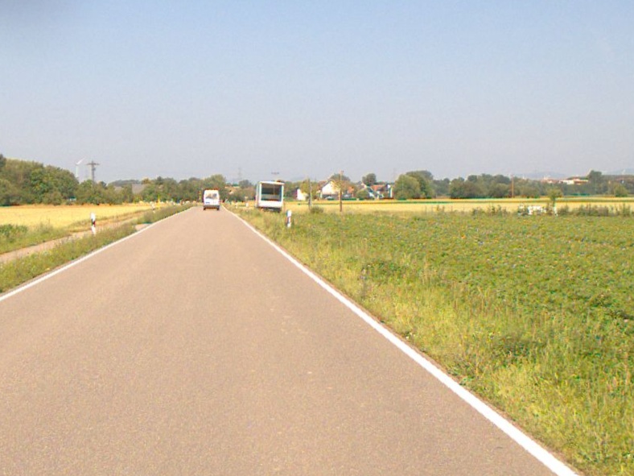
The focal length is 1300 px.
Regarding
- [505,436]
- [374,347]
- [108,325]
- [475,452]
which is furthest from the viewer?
[108,325]

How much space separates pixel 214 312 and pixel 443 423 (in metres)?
8.45

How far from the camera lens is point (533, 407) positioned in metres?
9.58

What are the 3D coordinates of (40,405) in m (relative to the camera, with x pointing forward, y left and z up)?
(9.70, 2.08, -1.20)

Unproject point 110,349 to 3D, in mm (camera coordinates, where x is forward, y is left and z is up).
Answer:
(13256, 2120, -1088)

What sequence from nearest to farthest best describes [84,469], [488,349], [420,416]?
[84,469]
[420,416]
[488,349]

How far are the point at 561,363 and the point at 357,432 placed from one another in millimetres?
2504

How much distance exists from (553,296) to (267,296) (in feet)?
14.1

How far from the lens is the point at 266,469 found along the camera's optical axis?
7.44 m

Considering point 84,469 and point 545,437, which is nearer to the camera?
point 84,469

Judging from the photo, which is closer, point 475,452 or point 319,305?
point 475,452

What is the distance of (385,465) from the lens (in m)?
7.55

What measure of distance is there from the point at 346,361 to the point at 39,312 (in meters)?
7.08

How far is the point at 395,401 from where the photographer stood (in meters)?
9.95

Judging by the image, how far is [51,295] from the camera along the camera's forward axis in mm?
21713

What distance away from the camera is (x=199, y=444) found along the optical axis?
317 inches

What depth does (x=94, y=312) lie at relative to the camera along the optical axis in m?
17.8

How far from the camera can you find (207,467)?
7.40 meters

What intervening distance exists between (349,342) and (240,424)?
517 cm

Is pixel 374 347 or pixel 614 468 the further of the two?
pixel 374 347

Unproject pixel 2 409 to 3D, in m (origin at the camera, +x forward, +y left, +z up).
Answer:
(9.67, 2.36, -1.23)

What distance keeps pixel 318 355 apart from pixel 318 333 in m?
1.97

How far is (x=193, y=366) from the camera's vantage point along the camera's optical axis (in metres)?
11.7
